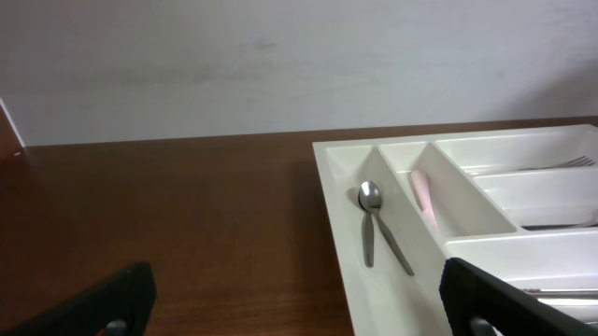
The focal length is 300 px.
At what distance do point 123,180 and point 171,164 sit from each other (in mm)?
77

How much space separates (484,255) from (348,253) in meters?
0.13

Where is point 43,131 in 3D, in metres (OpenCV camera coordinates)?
(-0.511, -0.075, 0.598)

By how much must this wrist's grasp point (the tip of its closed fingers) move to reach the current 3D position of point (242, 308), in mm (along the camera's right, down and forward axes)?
(-52, 94, 181)

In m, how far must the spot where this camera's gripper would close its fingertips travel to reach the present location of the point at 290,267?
0.23

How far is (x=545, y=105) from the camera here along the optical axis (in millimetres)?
618

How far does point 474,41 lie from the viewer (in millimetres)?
555

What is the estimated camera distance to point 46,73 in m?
0.55

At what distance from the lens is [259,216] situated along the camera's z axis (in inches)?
15.45

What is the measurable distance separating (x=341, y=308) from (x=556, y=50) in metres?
0.64

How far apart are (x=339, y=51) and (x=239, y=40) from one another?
0.18m

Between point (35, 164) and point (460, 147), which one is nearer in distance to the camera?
point (460, 147)

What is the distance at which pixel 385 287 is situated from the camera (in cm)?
28.8

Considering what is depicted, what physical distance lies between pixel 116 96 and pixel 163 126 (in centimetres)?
9.9

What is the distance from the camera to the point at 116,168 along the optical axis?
0.52m

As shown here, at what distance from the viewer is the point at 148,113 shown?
1.943ft

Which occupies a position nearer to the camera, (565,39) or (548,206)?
(548,206)

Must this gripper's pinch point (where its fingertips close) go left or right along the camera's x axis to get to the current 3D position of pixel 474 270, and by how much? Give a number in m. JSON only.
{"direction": "right", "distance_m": 0.048}

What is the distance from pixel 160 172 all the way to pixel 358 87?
1.286ft

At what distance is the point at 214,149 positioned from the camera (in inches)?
22.36

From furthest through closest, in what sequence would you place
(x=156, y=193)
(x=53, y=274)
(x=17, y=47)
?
1. (x=17, y=47)
2. (x=156, y=193)
3. (x=53, y=274)

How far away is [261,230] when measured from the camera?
36.9cm

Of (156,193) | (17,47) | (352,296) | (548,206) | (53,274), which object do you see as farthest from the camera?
(17,47)

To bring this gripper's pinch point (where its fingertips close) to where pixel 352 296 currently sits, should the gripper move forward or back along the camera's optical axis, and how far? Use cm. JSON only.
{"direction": "forward", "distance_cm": 13.1}

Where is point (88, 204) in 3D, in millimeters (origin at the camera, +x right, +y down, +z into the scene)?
(-304, 52, 431)

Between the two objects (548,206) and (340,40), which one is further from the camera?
(340,40)

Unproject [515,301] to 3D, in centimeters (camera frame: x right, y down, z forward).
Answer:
(4.7, 2.9, 6.6)
